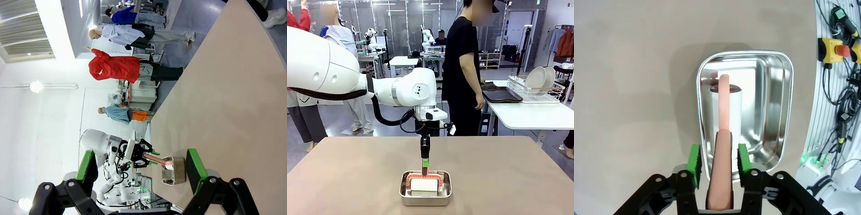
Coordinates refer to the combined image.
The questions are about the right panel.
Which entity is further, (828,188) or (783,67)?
(828,188)

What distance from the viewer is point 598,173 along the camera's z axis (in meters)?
0.222

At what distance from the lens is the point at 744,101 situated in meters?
0.250

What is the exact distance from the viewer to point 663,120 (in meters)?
0.226

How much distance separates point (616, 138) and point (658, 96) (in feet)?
0.313

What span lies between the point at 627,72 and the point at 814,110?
572 mm

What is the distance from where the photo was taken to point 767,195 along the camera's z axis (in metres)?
0.096

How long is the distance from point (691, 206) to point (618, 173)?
0.233 meters

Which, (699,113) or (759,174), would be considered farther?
(699,113)

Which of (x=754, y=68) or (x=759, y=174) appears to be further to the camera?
(x=754, y=68)

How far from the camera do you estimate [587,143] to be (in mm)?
200

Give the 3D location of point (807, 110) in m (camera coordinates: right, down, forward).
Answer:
(0.190, 0.002, 0.305)

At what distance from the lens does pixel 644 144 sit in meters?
0.230

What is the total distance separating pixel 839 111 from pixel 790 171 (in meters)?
0.424

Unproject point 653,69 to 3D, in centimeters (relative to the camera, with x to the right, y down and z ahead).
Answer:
(-8.4, -5.4, 19.9)

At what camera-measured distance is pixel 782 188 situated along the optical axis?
88 mm

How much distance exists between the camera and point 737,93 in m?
0.191
